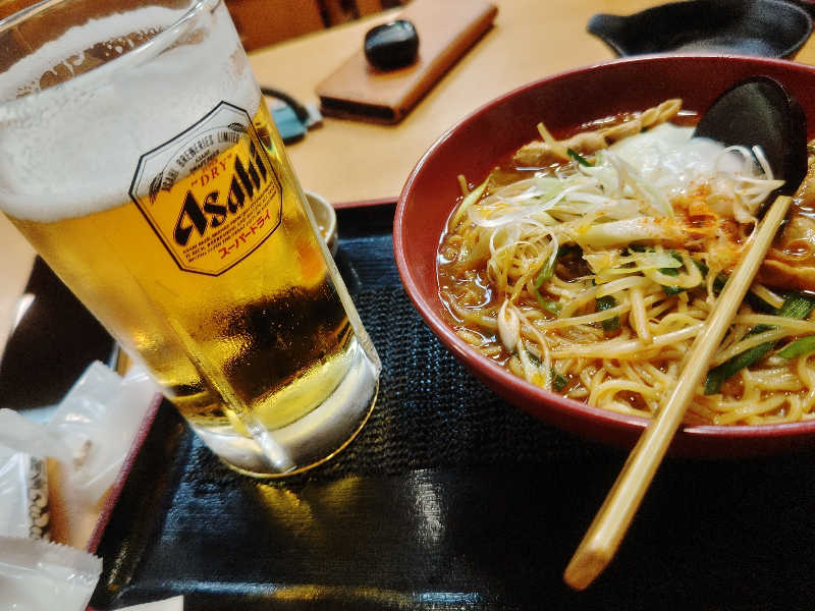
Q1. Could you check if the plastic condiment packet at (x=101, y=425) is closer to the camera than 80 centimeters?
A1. yes

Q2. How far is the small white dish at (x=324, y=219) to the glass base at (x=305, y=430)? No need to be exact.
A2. 14 centimeters

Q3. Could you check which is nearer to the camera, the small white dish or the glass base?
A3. the glass base

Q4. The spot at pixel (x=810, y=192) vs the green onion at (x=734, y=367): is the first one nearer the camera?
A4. no

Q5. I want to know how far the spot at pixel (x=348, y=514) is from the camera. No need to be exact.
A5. 30 centimeters

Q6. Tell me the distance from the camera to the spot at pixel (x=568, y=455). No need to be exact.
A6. 29 centimeters

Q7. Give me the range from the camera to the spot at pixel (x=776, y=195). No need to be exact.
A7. 31 centimeters

